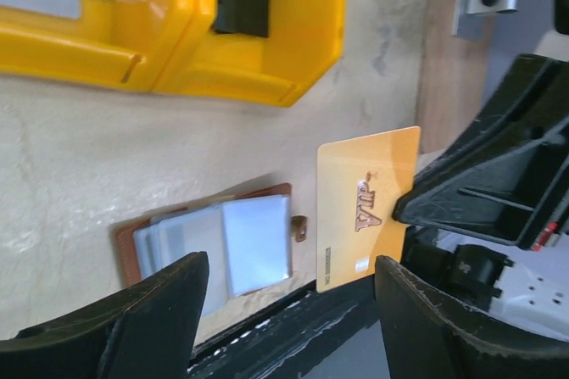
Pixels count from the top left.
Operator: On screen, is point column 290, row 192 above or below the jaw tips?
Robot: Point column 290, row 192 appears above the jaw tips in the shot.
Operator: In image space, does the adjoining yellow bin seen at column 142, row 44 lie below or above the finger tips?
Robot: In the photo, the adjoining yellow bin seen at column 142, row 44 is above the finger tips.
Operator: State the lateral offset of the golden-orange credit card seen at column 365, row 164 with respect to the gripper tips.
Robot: 3.3 centimeters to the right, approximately.
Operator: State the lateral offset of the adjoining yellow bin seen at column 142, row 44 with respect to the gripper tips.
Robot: 8.2 centimeters to the left, approximately.
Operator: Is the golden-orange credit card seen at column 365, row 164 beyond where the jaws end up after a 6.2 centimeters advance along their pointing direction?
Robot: No
